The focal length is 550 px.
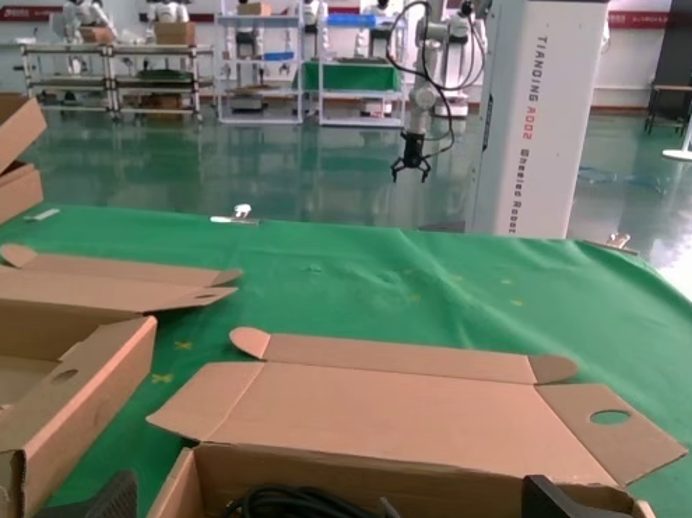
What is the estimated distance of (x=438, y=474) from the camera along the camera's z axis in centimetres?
31.0

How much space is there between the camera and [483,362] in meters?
0.465

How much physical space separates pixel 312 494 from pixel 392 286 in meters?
0.359

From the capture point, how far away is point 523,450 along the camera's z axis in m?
0.336

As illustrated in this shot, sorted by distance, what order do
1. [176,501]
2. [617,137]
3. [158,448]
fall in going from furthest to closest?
[617,137], [158,448], [176,501]

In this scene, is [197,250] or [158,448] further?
[197,250]

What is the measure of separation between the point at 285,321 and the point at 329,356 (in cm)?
9.1

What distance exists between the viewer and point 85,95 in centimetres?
599.9

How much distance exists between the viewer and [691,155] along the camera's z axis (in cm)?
463.7

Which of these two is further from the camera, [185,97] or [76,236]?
[185,97]

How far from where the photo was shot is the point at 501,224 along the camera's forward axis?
1704 mm

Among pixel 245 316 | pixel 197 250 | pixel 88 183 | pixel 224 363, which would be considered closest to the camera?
pixel 224 363

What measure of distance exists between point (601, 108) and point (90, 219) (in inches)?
259.38

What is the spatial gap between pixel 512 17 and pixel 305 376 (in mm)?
1457

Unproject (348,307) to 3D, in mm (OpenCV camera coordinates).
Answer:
(2, 52, 583)

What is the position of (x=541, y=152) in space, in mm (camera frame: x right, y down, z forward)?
(570, -311, 1639)

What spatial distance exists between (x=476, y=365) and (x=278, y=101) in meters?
5.861

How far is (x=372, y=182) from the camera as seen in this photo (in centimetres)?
392.0

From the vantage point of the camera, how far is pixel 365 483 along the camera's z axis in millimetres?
314

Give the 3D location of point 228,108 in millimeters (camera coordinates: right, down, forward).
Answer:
(-1298, -1666, 5986)

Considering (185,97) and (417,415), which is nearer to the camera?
(417,415)

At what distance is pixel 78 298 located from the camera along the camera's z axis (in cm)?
48.1

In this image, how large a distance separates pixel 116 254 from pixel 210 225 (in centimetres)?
15.4
